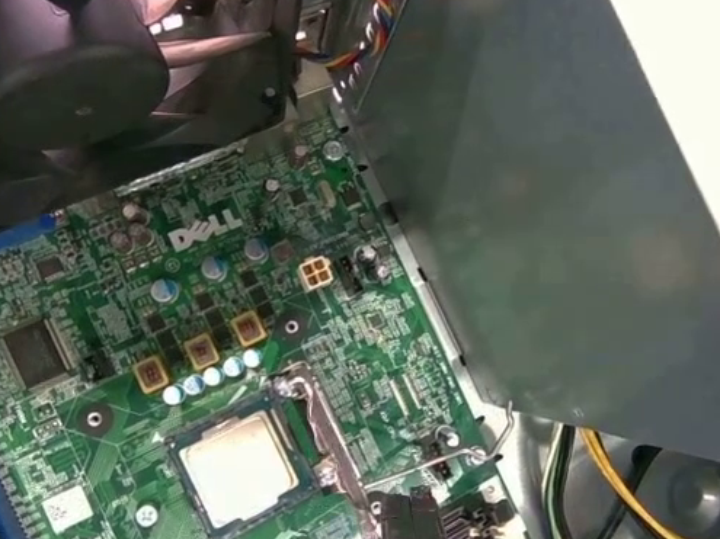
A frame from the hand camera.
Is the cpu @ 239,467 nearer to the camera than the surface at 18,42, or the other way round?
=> It's the surface at 18,42.
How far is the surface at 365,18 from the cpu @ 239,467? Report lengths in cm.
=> Around 15.6 cm, point to point.
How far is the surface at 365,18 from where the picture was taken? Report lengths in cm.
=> I'd say 18.2 cm.
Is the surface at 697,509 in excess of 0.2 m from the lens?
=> Yes
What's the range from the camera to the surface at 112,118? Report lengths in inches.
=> Depth: 5.0 in.
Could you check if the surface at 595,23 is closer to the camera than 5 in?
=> Yes
